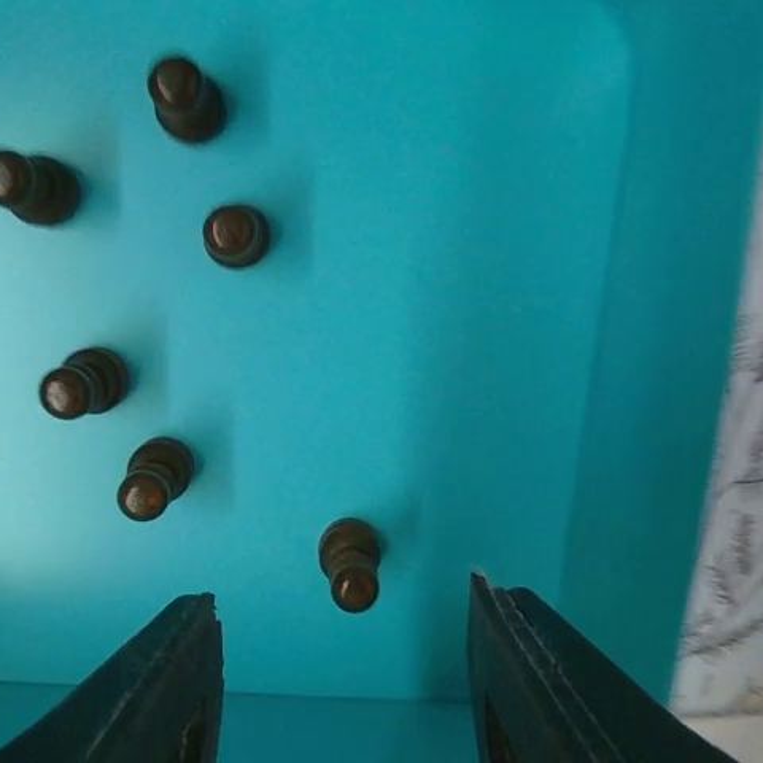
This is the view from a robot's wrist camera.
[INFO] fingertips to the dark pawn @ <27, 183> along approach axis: 6 cm.
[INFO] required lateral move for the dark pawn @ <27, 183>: Left.
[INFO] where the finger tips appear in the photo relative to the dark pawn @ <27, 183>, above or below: Below.
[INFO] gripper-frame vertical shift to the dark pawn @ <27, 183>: Up 5 cm.
